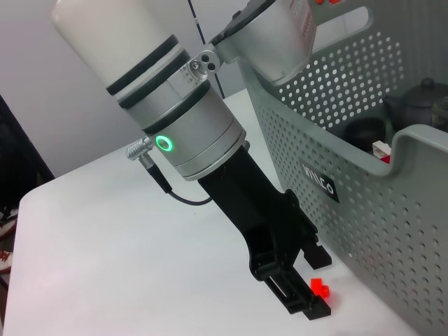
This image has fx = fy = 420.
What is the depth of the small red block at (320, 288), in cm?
35.0
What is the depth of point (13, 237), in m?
2.127
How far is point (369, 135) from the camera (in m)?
0.509
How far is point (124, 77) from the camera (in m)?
0.249
